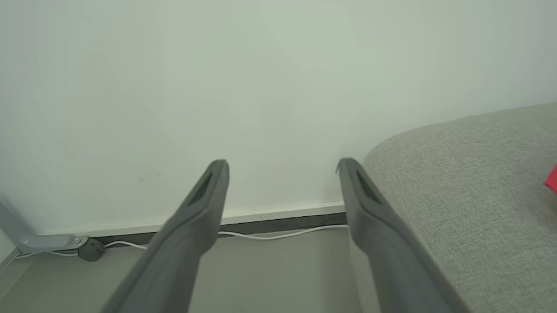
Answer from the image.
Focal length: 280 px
Camera-to-surface at (99, 53) range? A rough figure will do. Use a full sentence.
Answer:
The camera's distance to the surface at (99, 53) comes out to 52 cm.
What's the distance from my viewpoint to the pale wall at (252, 54)? A rough figure will do. Use a full sentence.
Answer:
From the lens, the pale wall at (252, 54) is about 51 cm away.
Let me know the depth of the surface at (57, 69). A rough figure will do. Use a full sentence.
Answer:
The camera's distance to the surface at (57, 69) comes out to 54 cm.
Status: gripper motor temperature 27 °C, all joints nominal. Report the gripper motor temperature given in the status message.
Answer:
27 °C
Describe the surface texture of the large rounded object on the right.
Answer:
Woven, fabric-like, with fine grey speckles
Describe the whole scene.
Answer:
Two dark gripper fingers reach up from the bottom of the view toward a plain pale wall. A white cable runs along the base of the wall over a grey floor, with a small dark rounded object and a grey metallic-looking piece at the lower left. A large grey fabric-covered object fills the right side, with a bit of something red at the edge.
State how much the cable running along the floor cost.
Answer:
Can't tell its price from a photo
